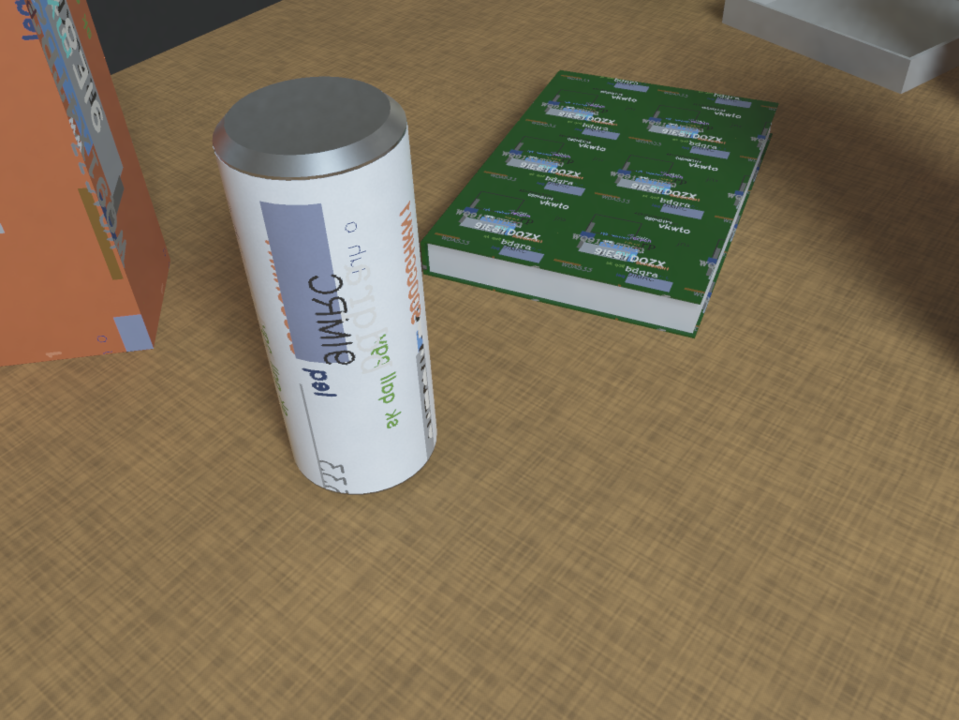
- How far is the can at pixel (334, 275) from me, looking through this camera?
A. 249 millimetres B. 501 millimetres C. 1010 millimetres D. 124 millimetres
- A. 249 millimetres
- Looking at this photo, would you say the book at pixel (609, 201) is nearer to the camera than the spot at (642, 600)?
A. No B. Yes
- A. No
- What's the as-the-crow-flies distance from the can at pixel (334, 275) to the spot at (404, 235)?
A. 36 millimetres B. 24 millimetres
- B. 24 millimetres
